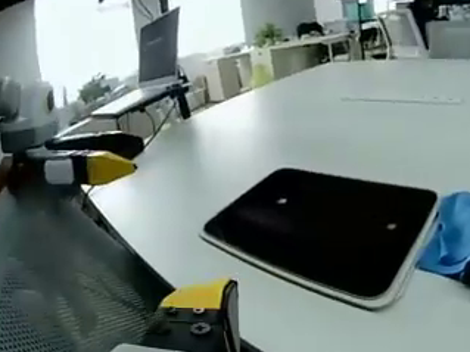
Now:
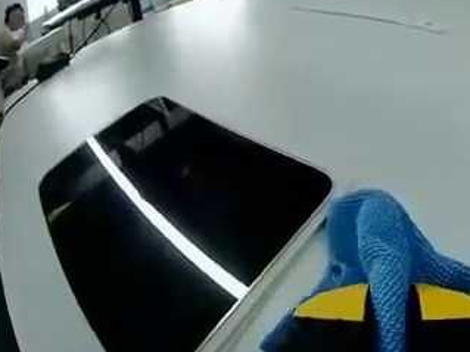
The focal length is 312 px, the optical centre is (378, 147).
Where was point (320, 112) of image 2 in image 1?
[406, 165]
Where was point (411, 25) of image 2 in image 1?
[436, 102]
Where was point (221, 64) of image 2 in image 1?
[315, 145]
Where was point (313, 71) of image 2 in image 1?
[387, 143]
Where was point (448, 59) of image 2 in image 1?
out of view
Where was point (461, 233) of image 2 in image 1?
out of view
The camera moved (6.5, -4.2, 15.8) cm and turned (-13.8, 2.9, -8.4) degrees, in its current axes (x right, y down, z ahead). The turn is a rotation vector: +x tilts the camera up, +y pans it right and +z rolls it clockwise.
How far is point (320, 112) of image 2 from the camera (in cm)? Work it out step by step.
Match in image 1: (406, 165)
Lens distortion: small
With the camera's turn undone = (406, 165) rotated by (13.8, -2.9, 8.4) degrees = (393, 92)
Parallax in x = 393 - 320 = 73 px
Pixels from centre = 393 - 378 = 15 px
Depth = (focal length * move right - pixels from centre * move ahead) / parallax = (312 * 6.5 - 15 * 15.8) / 73 = (2028 - 237) / 73 = 1791 / 73 = 24.5 cm
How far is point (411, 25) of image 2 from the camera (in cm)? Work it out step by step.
Match in image 1: (436, 102)
Lens distortion: too large to triangulate
Depth by eye ~ 45.9 cm
